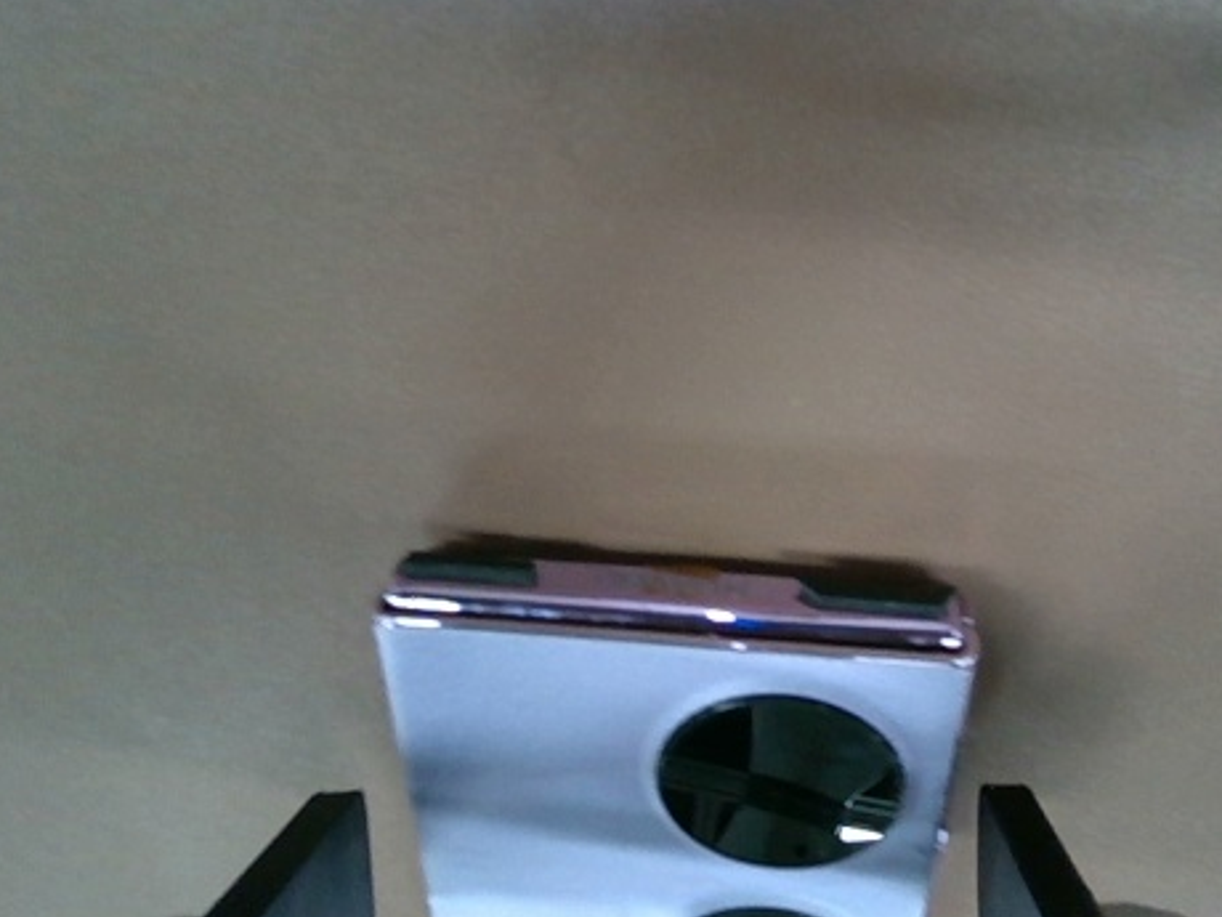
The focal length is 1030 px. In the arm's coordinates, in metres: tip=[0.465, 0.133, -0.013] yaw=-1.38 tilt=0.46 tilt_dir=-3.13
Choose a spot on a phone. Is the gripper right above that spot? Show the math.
Phone: pixel (577, 777)
Going straight down, the gripper lands at: (679, 807)
Error right in the picture ≈ -0.010 m
Error up in the picture ≈ 0.027 m
Picture right, in the arm's axes = (cos(yaw), sin(yaw)) = (cos(-1.38), sin(-1.38)) = (0.190, -0.982)
Picture up, in the arm's axes = (-sin(yaw), cos(yaw)) = (0.982, 0.190)
Move = error right · picture right + error up · picture up = -0.010 · (0.190, -0.982) + 0.027 · (0.982, 0.190) = (0.025, 0.015) m
Target = tip + move = (0.465, 0.133) + (0.025, 0.015) = (0.490, 0.148) m
Distance to move = √(0.025² + 0.015²) = 0.029 m
Lined up (within 0.02 m)? 0.029 ≥ 0.02, so no
